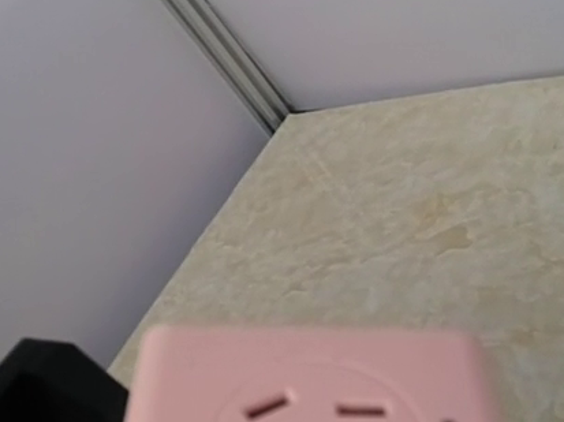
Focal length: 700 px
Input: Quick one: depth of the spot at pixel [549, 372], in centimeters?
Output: Roughly 39.2 cm.
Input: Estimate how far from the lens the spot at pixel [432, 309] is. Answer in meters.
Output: Roughly 0.488 m.
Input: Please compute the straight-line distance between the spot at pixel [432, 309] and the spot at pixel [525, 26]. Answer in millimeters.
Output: Roughly 273 mm.
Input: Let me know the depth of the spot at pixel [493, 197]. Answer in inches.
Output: Roughly 21.0 in.
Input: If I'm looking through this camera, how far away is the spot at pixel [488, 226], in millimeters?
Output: Roughly 513 mm.
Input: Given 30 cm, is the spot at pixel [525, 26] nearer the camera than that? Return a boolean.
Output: False
